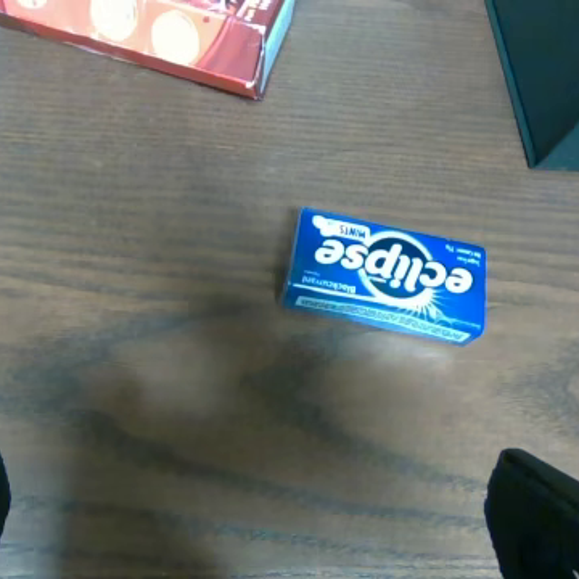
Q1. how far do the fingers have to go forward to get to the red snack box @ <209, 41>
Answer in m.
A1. 0.18 metres

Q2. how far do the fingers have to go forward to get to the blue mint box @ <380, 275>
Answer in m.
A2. 0.11 metres

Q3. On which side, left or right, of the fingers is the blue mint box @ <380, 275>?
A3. right

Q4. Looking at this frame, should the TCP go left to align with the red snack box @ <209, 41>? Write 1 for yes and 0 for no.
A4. 1

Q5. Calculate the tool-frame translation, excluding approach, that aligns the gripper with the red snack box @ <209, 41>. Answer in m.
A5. left 0.01 metres, then up 0.07 metres

